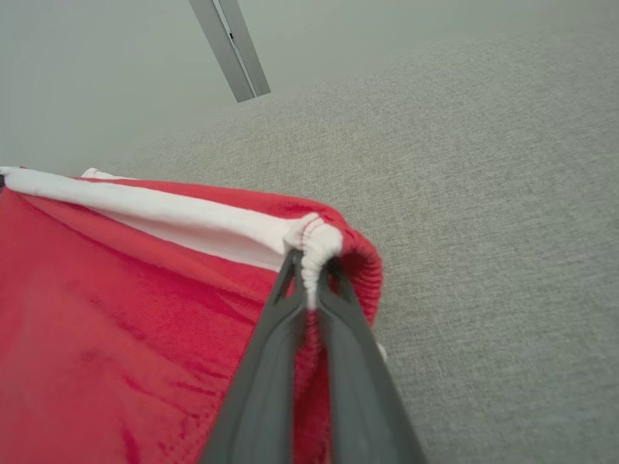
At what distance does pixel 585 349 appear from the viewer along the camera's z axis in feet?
0.35

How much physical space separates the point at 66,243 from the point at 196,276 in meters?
0.12

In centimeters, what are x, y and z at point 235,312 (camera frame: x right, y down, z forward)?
(-3.3, 3.6, 14.0)

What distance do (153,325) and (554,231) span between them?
182 mm

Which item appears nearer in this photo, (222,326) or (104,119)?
(222,326)

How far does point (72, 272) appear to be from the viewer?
18.2 centimetres

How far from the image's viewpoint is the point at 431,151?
0.19m

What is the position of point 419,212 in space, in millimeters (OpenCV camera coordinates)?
(55, -10, 161)

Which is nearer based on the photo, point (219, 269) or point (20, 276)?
point (219, 269)

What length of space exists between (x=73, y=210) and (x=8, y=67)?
26.56 inches

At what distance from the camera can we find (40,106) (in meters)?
0.65

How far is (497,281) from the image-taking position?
0.13m

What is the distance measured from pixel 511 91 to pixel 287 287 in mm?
215

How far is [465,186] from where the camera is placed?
0.538ft

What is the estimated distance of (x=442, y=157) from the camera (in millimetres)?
183

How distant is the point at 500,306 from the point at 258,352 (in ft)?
0.33

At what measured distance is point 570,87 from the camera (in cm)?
19.7

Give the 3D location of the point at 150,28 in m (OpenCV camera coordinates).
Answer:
(-0.290, -0.374, 0.562)

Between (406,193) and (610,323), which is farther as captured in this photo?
(406,193)

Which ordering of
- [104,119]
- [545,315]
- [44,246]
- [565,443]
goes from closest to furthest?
[565,443] < [545,315] < [44,246] < [104,119]

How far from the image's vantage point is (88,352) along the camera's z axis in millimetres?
142

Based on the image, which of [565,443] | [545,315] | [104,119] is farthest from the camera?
[104,119]

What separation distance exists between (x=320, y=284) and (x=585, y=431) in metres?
0.09
